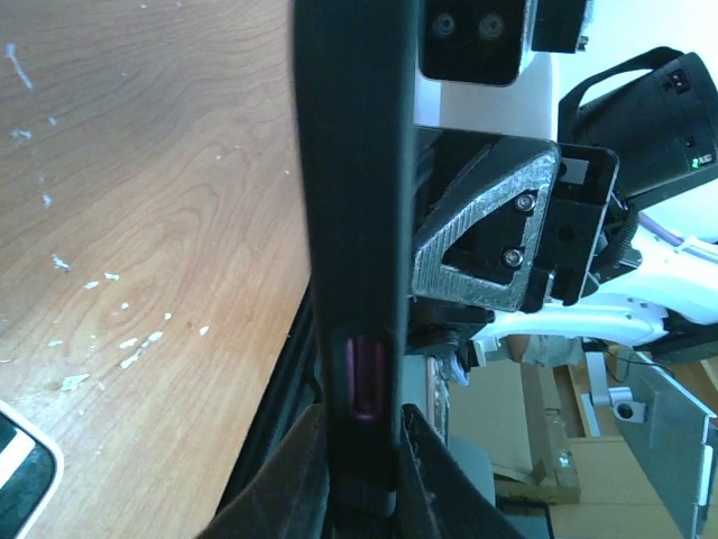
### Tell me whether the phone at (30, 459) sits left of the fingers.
Yes

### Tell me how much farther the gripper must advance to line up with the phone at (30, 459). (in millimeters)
Around 45 mm to go.

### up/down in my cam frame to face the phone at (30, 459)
Should be down.

